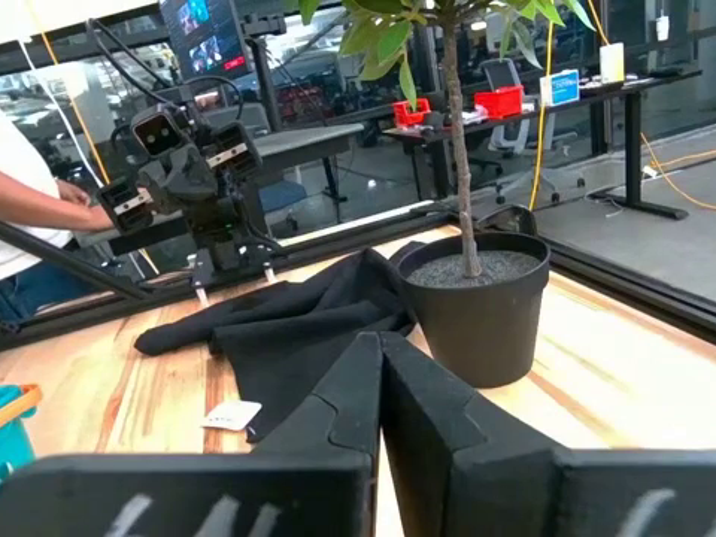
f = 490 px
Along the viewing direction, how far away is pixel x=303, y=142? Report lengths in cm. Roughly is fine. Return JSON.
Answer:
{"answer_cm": 132}
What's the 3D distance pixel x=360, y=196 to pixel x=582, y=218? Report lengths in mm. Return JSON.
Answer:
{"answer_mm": 1585}
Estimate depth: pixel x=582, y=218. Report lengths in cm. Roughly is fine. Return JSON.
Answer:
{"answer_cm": 337}
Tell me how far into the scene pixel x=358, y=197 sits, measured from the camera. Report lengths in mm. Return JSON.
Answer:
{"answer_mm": 3772}
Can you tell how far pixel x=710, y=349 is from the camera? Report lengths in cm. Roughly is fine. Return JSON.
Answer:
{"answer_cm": 38}
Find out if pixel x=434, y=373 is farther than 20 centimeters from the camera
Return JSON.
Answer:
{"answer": false}
